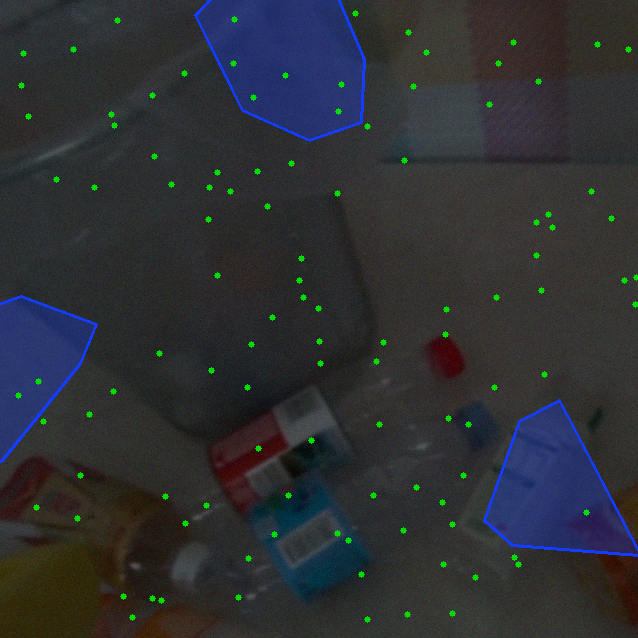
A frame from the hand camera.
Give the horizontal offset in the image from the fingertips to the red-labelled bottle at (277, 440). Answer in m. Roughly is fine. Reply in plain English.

Estimate: 0.07 m left.

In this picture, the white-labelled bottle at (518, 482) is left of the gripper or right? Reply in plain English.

Right, no doubt.

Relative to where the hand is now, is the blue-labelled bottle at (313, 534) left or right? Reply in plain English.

Easy: left.

